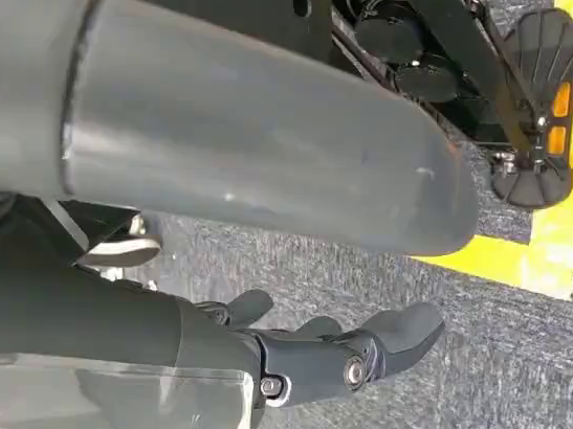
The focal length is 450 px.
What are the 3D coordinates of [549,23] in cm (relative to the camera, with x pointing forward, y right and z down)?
(33.5, 20.6, -15.0)

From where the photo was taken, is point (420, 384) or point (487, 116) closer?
point (487, 116)

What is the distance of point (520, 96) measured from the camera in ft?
1.048

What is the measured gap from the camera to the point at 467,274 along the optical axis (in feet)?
1.408

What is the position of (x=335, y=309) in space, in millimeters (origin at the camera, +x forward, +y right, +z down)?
(562, 62, 117)

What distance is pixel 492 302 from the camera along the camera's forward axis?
40.9 cm

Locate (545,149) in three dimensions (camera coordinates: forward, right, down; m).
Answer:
(0.345, 0.207, -0.052)

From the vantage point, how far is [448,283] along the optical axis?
446mm

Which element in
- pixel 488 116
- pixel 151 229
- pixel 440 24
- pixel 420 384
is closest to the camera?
pixel 440 24

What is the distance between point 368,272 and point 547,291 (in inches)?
7.84

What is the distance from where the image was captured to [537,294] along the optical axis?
374mm

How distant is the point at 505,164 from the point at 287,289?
359mm

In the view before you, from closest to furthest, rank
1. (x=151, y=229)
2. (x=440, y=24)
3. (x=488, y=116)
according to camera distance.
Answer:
1. (x=440, y=24)
2. (x=488, y=116)
3. (x=151, y=229)

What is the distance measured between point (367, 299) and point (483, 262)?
15.4cm

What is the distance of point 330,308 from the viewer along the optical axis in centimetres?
56.8

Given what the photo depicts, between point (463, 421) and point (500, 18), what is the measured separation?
381mm

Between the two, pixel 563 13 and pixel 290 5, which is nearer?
pixel 290 5

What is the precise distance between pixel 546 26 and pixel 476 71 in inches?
4.92

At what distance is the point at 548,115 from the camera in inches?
13.28

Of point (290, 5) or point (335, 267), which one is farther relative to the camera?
point (335, 267)

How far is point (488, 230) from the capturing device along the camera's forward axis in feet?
1.342

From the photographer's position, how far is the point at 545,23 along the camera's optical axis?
0.337 m

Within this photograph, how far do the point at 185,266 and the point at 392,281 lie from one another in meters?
0.493
